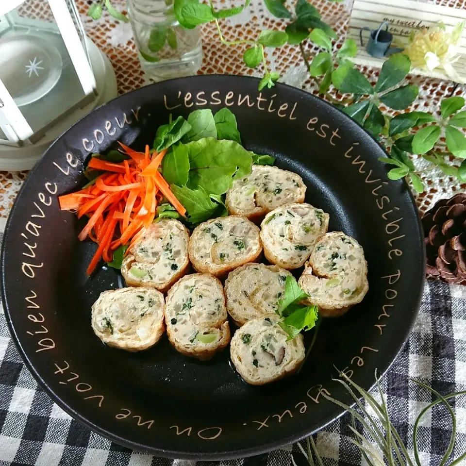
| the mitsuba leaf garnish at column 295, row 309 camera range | 41.5 cm |
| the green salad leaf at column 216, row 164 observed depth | 46.0 cm |
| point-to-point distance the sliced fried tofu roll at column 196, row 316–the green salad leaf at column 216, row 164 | 10.0 cm |
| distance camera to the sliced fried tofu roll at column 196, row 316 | 43.6 cm |
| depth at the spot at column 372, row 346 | 40.2 cm |
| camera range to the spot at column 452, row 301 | 45.1 cm |
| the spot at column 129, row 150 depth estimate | 46.1 cm |
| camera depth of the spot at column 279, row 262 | 44.8 cm |
